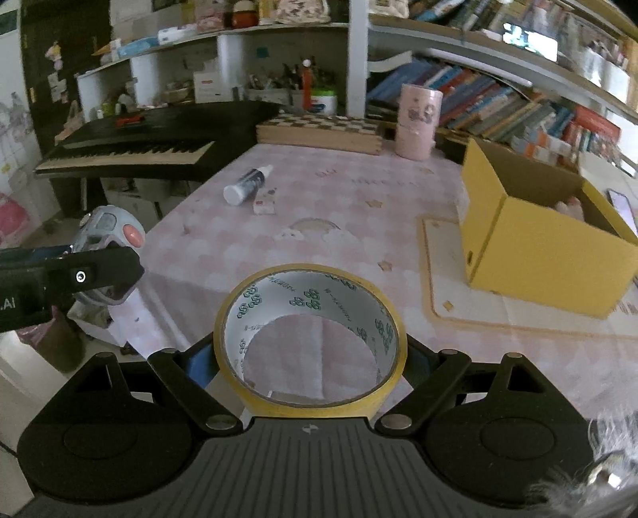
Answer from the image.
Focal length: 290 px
- Depth to pixel <537, 381>, please. (Unit: cm)
- It's about 5.9 cm away.
- What's the length of the vector from pixel <158, 336> to pixel <246, 79>? (Unit: cm)
- About 88.8 cm apart.
- Say the depth of pixel <524, 239>. (Unit: cm)
- Looks like 24.2 cm.
- At what distance from the camera does pixel <246, 79> appear? (Unit: cm)
- 88.3 cm, roughly.
- Give me the depth of pixel <120, 88>. (Unit: cm)
- Close to 101.0 cm.
